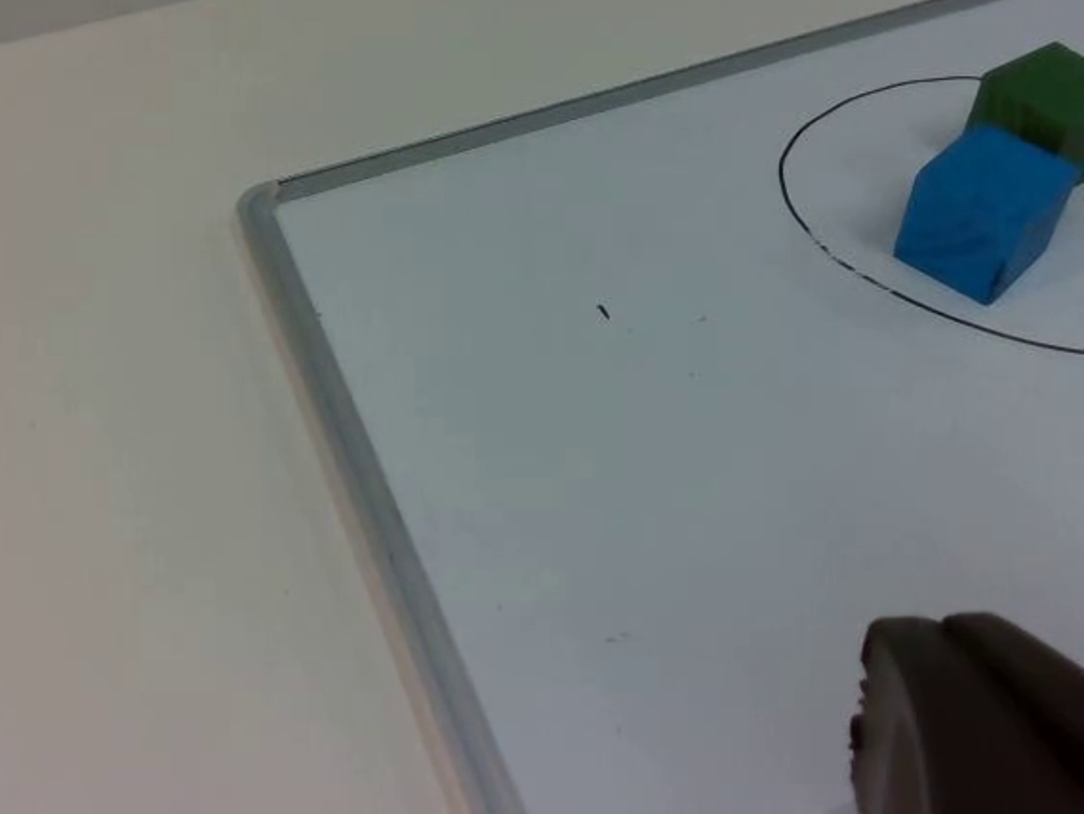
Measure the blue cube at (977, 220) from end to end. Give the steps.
Real size ~ 6.8 cm
Edge pixels: (946, 283), (1018, 138)
Size in the image = sqrt((1018 - 946)**2 + (283 - 138)**2) = 162 px
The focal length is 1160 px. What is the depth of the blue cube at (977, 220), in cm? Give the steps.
Distance from the camera = focal length * real size / size in the image = 1160 * 6.8 / 162 = 48.7 cm
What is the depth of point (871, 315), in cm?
52.2
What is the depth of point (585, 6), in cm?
70.2
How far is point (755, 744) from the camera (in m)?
0.392
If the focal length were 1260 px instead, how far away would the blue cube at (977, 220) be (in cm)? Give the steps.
Distance from the camera = focal length * real size / size in the image = 1260 * 6.8 / 162 = 52.9 cm
